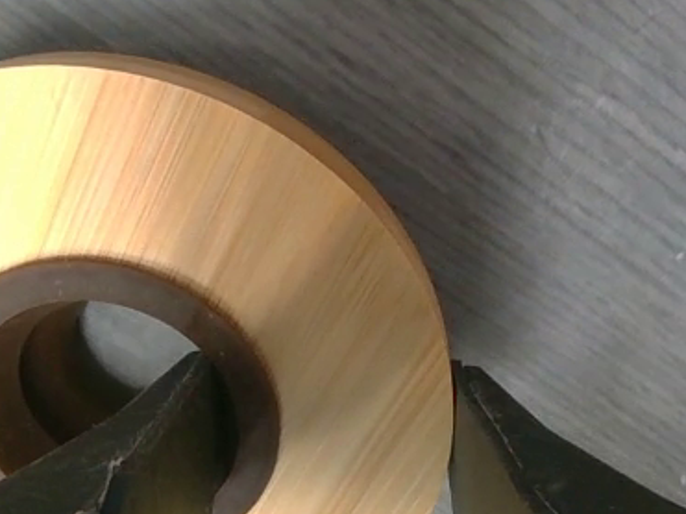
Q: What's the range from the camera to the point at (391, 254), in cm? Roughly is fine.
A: 12 cm
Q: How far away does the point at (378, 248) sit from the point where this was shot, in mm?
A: 122 mm
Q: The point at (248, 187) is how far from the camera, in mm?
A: 119 mm
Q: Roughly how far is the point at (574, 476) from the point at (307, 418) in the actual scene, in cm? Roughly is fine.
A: 6 cm
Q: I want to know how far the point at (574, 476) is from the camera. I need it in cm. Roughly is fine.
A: 9 cm
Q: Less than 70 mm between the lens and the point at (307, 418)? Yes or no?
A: no
